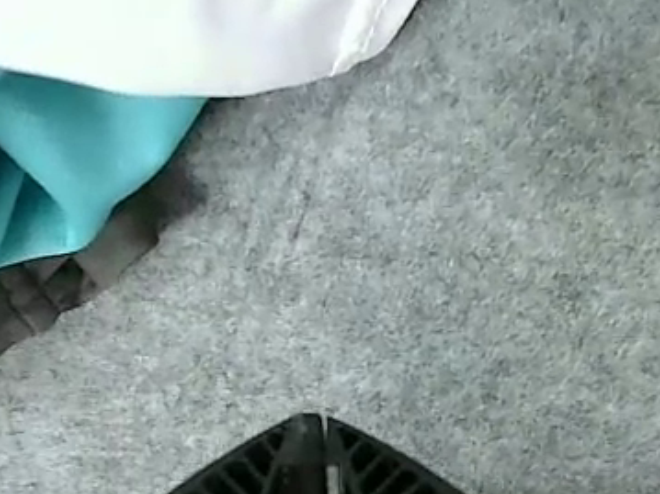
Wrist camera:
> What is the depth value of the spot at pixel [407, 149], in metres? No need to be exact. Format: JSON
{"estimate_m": 0.19}
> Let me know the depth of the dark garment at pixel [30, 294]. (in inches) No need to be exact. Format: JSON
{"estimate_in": 7}
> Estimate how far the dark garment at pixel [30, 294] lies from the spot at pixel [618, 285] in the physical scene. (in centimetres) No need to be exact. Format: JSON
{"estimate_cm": 14}
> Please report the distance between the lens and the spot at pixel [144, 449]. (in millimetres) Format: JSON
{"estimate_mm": 229}
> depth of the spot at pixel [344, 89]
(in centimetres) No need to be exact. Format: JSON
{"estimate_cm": 19}
